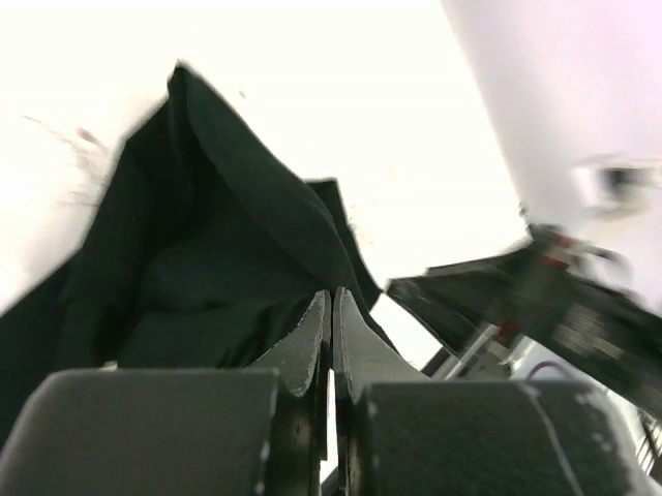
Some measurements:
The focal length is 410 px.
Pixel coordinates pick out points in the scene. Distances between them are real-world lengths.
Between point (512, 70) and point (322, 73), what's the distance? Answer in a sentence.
The real-world distance between point (512, 70) and point (322, 73) is approximately 10.8 in.
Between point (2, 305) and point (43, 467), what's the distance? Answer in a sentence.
The real-world distance between point (2, 305) and point (43, 467) is approximately 12.8 in.
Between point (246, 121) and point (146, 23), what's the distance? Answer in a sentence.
The real-world distance between point (246, 121) and point (146, 23) is approximately 4.2 in.
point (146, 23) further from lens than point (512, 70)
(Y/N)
N
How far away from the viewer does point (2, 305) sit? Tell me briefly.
Point (2, 305) has a depth from the camera of 10.9 in.
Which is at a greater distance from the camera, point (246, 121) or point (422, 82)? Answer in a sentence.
As for point (246, 121) and point (422, 82), the farther away is point (422, 82).
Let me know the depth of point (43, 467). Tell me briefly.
The distance between the lens and point (43, 467) is 1.2 in.
